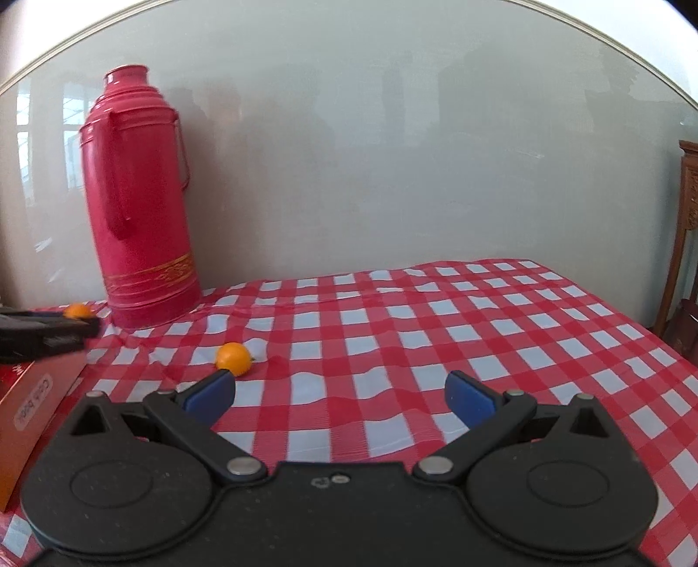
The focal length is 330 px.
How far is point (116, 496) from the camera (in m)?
0.039
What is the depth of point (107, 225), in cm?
30.2
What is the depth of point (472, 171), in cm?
48.2
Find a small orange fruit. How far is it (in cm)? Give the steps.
Location: (234, 357)
Opposite edges: (217, 350), (251, 366)
Span in pixels = √((251 - 217)² + (366 - 350)²) = 38 px
Actual span ≈ 3.3 cm
Distance = focal length × actual span / span in pixels = 330 × 3.3 / 38 = 28.7 cm
